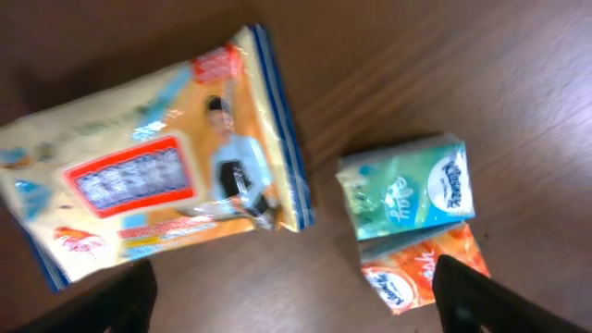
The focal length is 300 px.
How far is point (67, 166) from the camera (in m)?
0.199
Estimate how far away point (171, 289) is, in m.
0.271
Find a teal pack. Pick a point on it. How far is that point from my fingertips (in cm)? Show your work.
Where the fingertips would meet: pixel (294, 273), depth ≈ 9.5 cm
Teal pack: pixel (405, 184), depth ≈ 18.1 cm
Ahead = object depth - fingertip depth = 18.1 - 9.5 = 8.6 cm
Right of the fingertips ≈ 6.6 cm
Down from the fingertips ≈ -2.3 cm
Straight-line distance = sqrt(ahead^2 + right^2 + down^2) = sqrt(8.6^2 + 6.6^2 + (-2.3)^2) = 11.1 cm
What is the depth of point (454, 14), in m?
0.172
